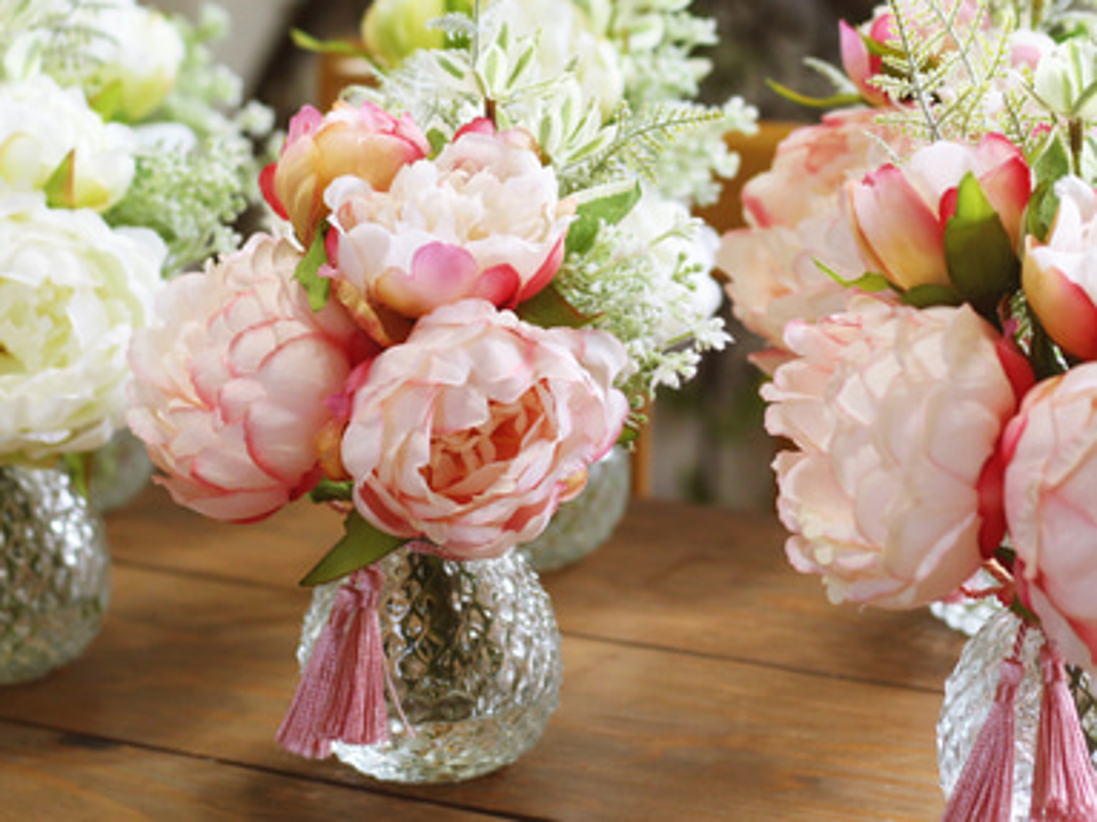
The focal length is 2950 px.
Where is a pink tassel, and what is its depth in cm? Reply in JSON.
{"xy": [342, 677], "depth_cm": 96.0}
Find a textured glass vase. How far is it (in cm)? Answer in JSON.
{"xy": [456, 665], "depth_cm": 99.0}
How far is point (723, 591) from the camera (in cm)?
118.6
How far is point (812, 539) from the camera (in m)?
0.88
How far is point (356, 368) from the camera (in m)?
0.93
